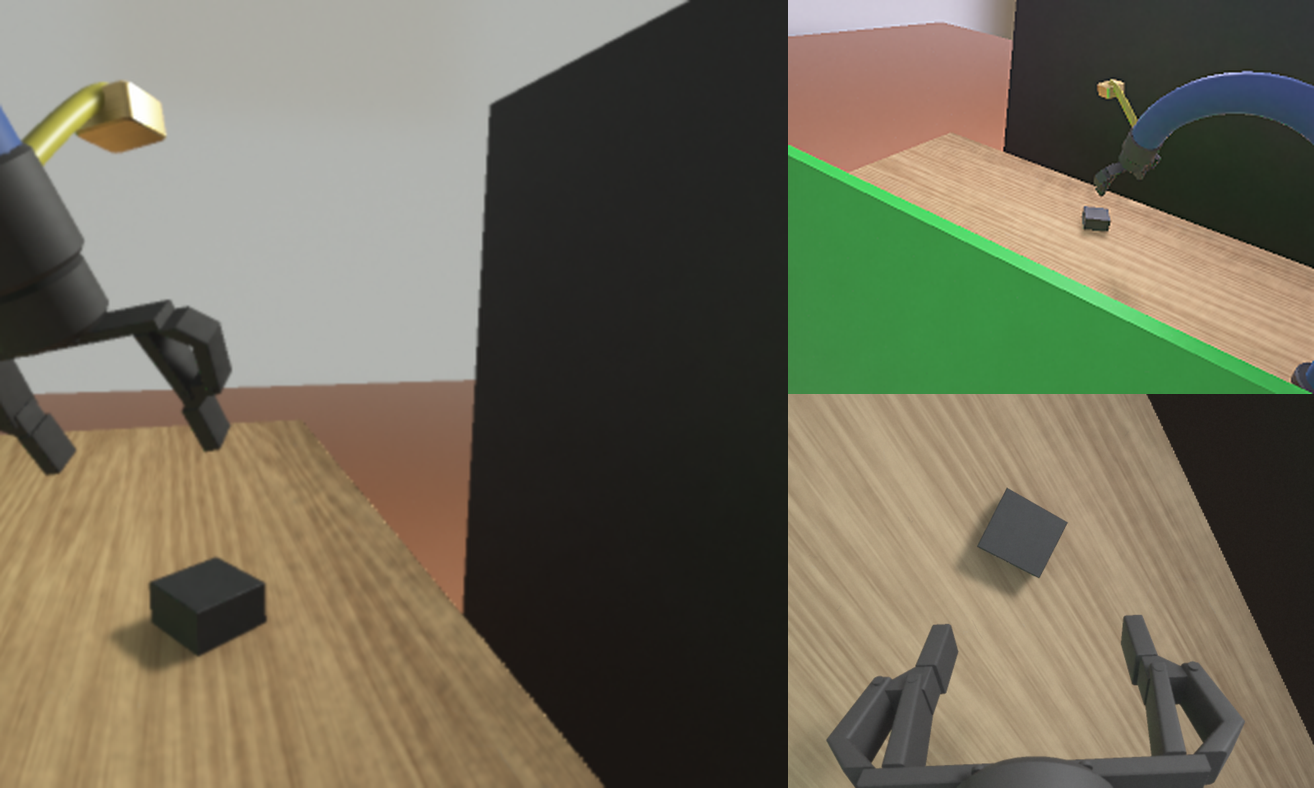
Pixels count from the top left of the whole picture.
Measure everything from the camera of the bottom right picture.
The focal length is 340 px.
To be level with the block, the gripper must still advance 126 mm.
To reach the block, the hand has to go left.
